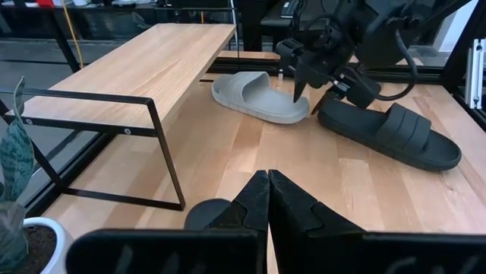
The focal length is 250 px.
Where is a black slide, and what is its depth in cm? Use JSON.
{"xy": [396, 132], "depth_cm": 39.9}
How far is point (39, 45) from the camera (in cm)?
344.4
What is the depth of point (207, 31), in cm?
52.8
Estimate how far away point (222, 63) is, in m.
0.721
